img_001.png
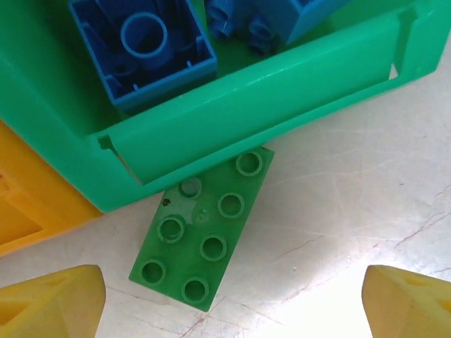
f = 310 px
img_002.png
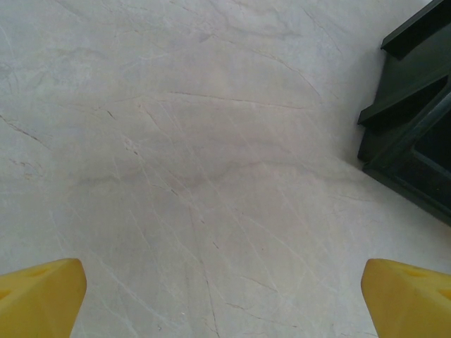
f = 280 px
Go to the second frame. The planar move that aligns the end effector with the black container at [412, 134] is 11.1 cm to the right and 2.1 cm up.
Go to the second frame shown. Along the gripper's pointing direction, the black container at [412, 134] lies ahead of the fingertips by 8.4 cm.
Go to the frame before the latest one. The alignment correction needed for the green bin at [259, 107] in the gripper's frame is 0.8 cm to the right and 4.6 cm up.
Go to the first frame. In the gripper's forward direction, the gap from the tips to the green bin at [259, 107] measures 2.4 cm.
